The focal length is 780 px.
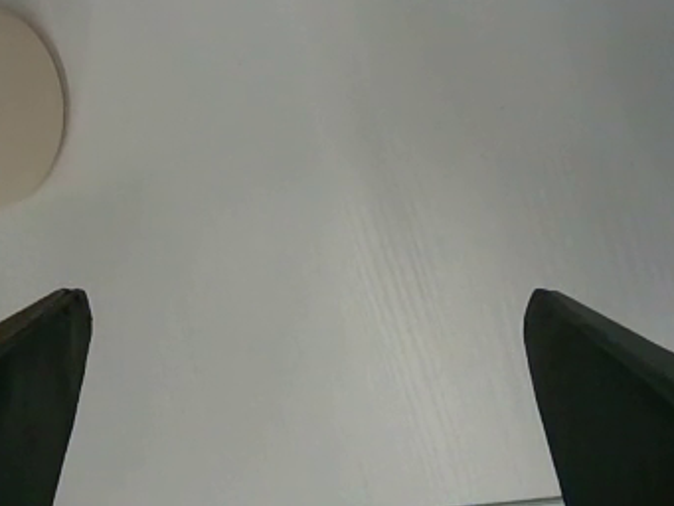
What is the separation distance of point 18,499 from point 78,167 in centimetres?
32.5

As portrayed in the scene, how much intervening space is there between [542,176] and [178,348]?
207 millimetres

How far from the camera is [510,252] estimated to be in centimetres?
33.7

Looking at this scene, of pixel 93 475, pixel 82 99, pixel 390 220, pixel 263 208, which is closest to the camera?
pixel 390 220

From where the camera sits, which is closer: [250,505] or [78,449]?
[250,505]

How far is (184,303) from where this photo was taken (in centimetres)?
40.4

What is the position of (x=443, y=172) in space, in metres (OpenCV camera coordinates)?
(0.047, -0.035, 0.341)

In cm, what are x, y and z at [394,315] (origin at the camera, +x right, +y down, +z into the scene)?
(2.6, 2.8, 36.2)

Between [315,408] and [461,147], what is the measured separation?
0.482 ft

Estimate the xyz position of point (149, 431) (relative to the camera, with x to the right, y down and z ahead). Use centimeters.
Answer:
(-10.3, 9.8, 42.8)

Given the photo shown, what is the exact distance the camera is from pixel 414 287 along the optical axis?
356 mm

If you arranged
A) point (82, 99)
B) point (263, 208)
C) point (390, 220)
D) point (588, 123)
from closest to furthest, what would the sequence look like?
point (588, 123) → point (390, 220) → point (263, 208) → point (82, 99)

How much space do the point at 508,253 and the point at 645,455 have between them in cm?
24.1

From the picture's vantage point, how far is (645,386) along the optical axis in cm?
9.9

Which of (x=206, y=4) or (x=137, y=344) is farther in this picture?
(x=137, y=344)

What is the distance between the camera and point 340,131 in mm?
355

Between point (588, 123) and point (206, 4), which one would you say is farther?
point (206, 4)

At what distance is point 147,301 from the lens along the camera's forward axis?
413 mm

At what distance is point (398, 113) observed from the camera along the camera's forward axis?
34.4cm

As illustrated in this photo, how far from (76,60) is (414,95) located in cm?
18.8

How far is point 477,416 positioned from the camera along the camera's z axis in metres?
0.35

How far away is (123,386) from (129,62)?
0.18 m

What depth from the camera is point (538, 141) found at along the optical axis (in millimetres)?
324
